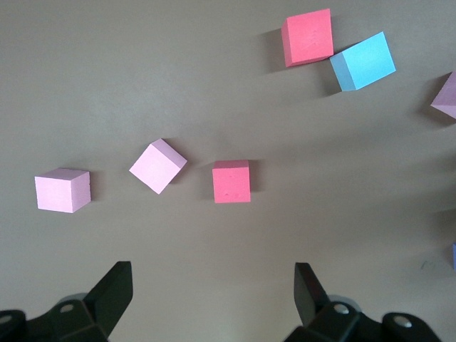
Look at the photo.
Measured across, the bright pink block near [230, 174] comes to 6 cm.
The purple block near [444, 101] has a depth from the camera of 44 cm.
